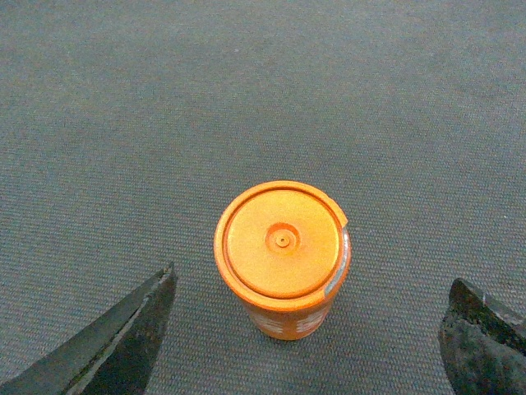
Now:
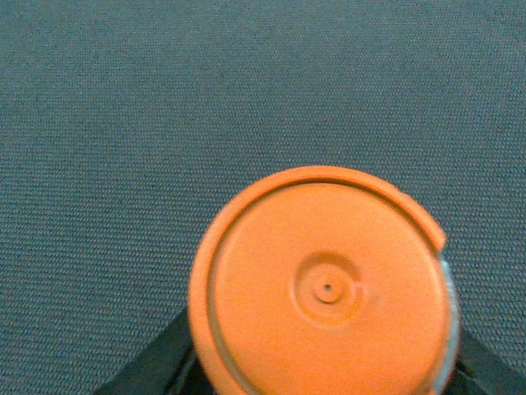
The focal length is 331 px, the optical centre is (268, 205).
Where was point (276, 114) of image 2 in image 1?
[295, 151]
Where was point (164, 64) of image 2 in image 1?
[212, 109]
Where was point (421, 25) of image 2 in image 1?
[409, 92]
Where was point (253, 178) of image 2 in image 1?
hidden
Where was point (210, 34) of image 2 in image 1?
[248, 88]
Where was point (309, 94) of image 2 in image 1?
[320, 138]
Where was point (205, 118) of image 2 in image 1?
[241, 151]
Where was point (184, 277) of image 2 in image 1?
hidden
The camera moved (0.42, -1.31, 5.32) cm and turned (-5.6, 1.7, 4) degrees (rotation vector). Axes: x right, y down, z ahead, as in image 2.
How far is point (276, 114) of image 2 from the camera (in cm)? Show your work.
Match in image 1: (295, 151)
Lens distortion: small
Corrected for the turn = (295, 151) rotated by (5.6, -1.7, -4) degrees = (281, 116)
Disparity in x = 281 - 276 = 5 px, too small to triangulate
Depth ≈ 17.0 cm
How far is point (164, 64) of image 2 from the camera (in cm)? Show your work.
Match in image 1: (212, 109)
Lens distortion: small
Corrected for the turn = (212, 109) rotated by (5.6, -1.7, -4) degrees = (192, 77)
Disparity in x = 192 - 164 = 28 px
Pixels from centre = 192 - 268 = -76 px
Depth = (focal length × move right - pixels from centre × move ahead) / disparity = (331 × 0.42 - (-76) × 5.32) / 28 = (139.02 - (-404.32)) / 28 = 543.34 / 28 = 19.4 cm
